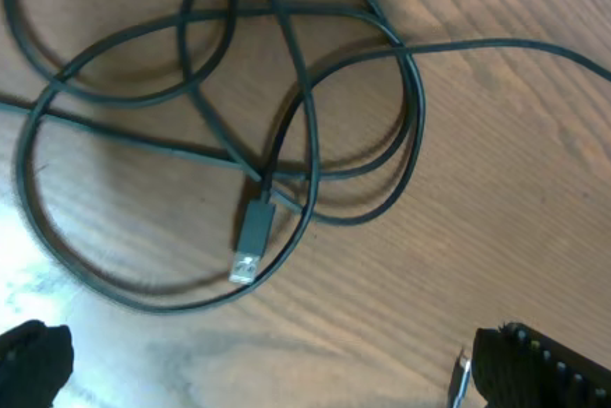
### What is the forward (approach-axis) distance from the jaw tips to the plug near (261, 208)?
approx. 128 millimeters

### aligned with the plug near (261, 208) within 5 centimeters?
yes

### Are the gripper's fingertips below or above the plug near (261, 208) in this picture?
below

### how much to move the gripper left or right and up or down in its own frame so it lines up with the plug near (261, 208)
left 7 millimeters, down 37 millimeters

